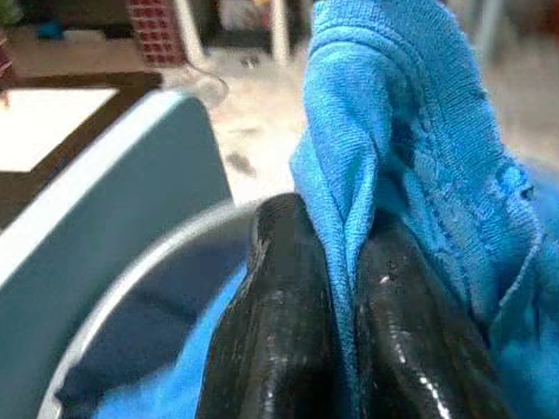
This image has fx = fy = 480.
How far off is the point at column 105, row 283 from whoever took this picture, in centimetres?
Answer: 33.4 cm
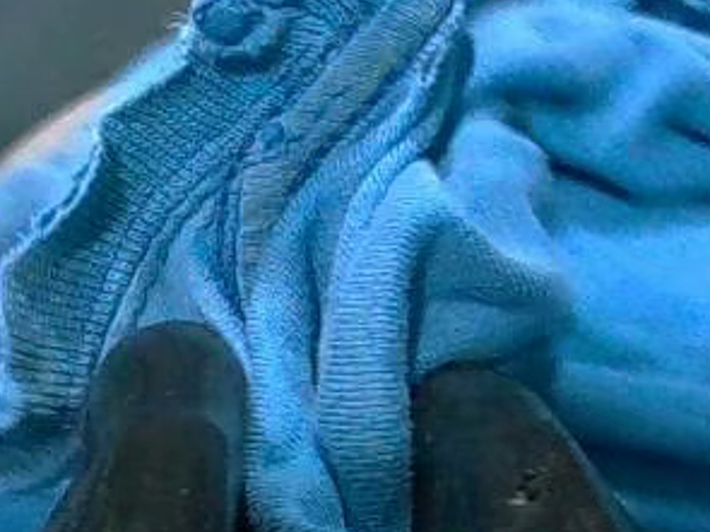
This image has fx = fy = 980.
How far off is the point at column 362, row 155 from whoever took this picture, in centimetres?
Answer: 10.9 cm
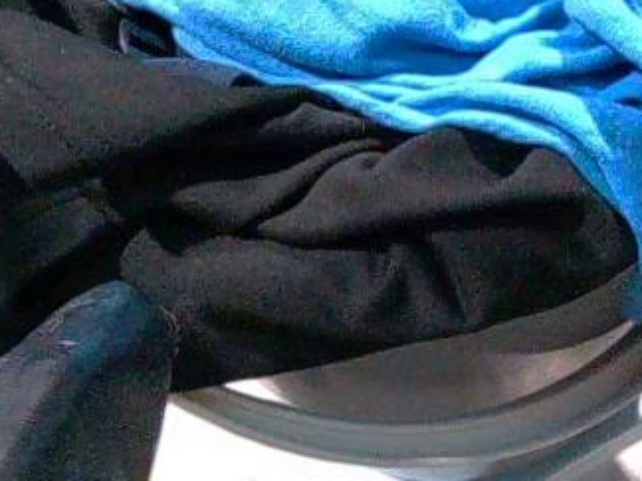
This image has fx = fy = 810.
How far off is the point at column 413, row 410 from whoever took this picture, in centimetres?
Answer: 26.3 cm
